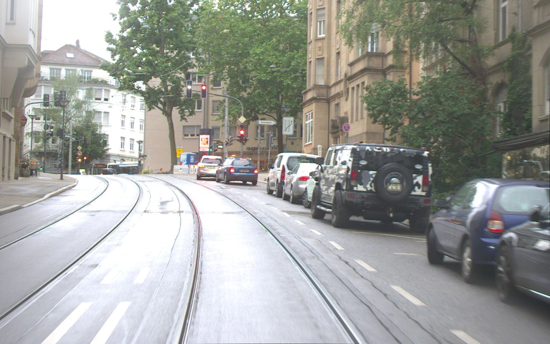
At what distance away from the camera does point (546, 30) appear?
28.0 metres

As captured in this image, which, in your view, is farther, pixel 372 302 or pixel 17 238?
pixel 17 238

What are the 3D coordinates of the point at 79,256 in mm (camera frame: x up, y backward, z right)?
(-1285, -14466, -2860)

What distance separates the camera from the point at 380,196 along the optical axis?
21.4 m

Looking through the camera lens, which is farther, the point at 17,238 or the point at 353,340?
the point at 17,238

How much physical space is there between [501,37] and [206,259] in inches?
961

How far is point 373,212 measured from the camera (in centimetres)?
2189

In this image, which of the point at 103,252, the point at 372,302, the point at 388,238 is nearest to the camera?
the point at 372,302

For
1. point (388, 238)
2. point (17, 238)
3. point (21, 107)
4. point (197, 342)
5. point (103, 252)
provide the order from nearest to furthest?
1. point (197, 342)
2. point (103, 252)
3. point (17, 238)
4. point (388, 238)
5. point (21, 107)

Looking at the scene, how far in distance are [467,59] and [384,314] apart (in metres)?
22.9

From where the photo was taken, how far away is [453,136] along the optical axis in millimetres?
30697

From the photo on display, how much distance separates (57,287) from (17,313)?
175cm

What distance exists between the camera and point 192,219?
22.2 meters

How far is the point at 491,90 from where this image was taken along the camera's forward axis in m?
29.9

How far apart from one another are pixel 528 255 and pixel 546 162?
18375 mm

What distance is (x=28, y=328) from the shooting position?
28.2ft

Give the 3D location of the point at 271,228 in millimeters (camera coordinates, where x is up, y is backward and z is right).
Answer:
(-1201, -19915, -35)

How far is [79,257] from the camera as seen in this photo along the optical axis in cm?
1420

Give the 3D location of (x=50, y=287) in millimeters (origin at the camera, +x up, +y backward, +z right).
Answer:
(-1360, -11289, -2561)

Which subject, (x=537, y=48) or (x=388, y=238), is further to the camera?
(x=537, y=48)

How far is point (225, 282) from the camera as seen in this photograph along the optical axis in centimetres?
1154

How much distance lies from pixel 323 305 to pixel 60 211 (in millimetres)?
15244

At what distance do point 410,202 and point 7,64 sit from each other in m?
24.2
